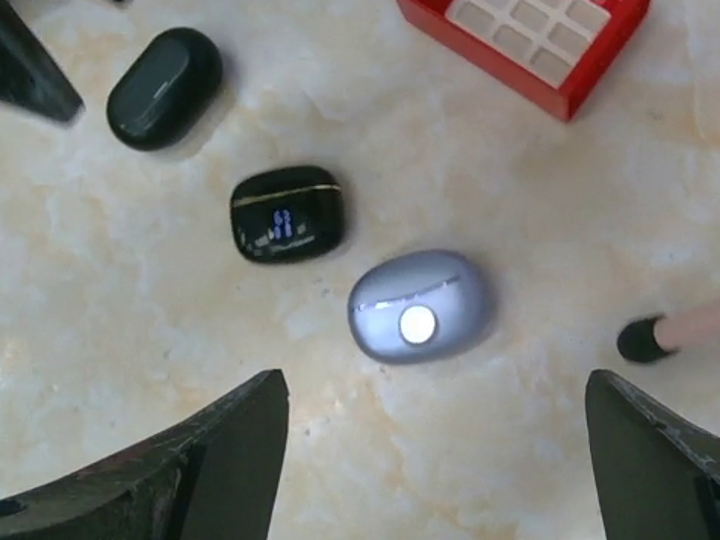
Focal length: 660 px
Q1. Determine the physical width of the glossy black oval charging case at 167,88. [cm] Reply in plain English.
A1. In reality, the glossy black oval charging case at 167,88 is 3.9cm wide.

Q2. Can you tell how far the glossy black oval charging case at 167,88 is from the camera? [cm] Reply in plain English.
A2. The distance between the lens and the glossy black oval charging case at 167,88 is 31.3cm.

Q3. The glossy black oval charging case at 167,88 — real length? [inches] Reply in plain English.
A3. The longest side of the glossy black oval charging case at 167,88 is approximately 2.5in.

